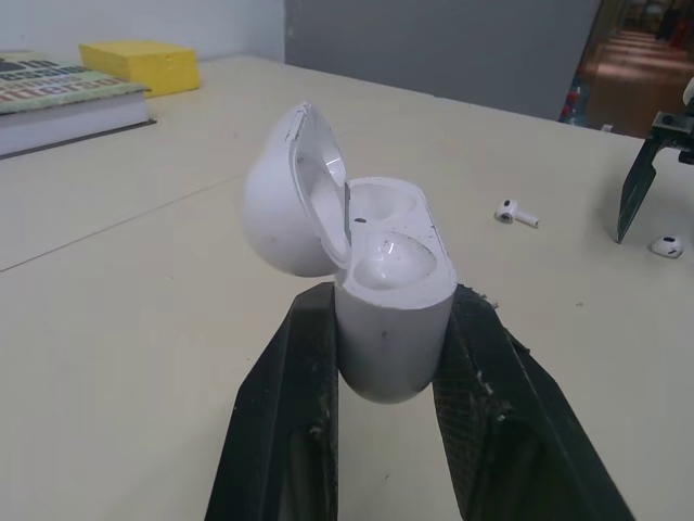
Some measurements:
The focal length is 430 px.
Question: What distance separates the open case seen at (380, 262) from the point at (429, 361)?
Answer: 0.020 meters

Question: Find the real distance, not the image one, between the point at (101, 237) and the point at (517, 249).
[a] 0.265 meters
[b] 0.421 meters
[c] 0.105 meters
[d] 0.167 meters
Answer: a

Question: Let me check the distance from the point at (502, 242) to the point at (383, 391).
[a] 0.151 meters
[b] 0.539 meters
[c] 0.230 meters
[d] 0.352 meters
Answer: c

